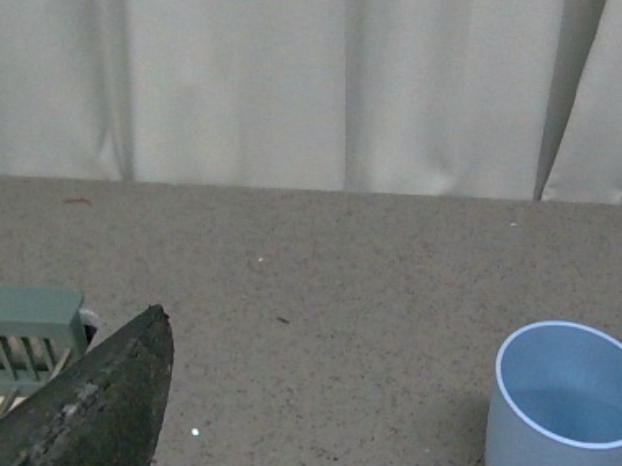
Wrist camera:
Operator: In your own frame, how far and which ways do you need to move to touch the cup? Tell me briefly.
Robot: I'd say 0.100 metres to the right, 0.208 metres down and 0.186 metres forward.
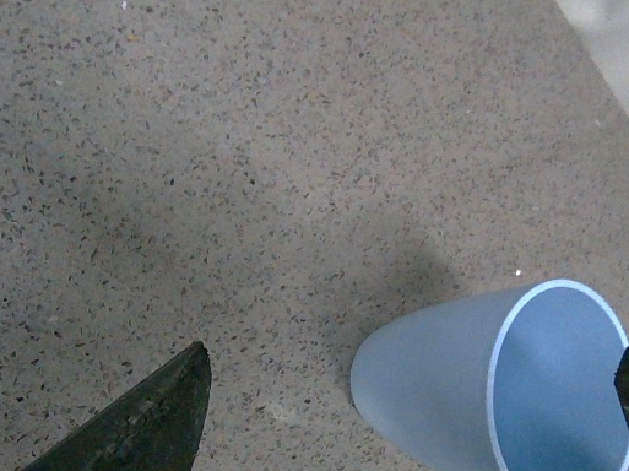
Operator: In your own frame, how far and which ways do you need to move to touch the cup? Tell me briefly.
Robot: I'd say 0.026 metres to the right, 0.031 metres down and 0.027 metres forward.
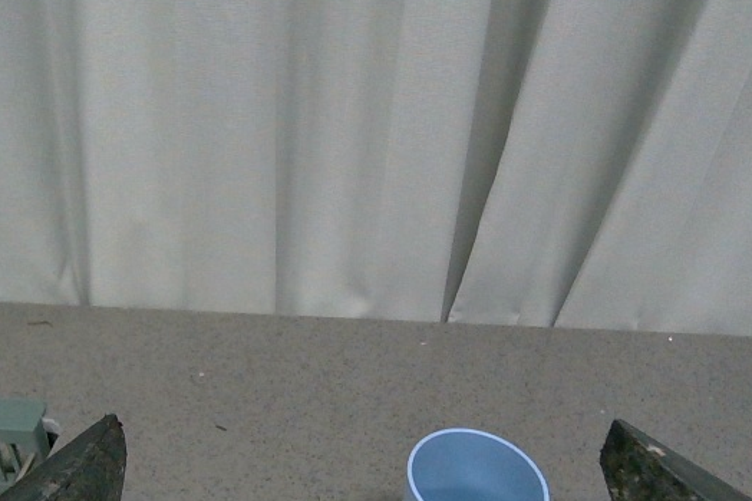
Operator: In your own frame, how far and which ways do you need to move to touch the cup? Tell me briefly.
Robot: I'd say 0.100 metres to the right, 0.208 metres down and 0.186 metres forward.
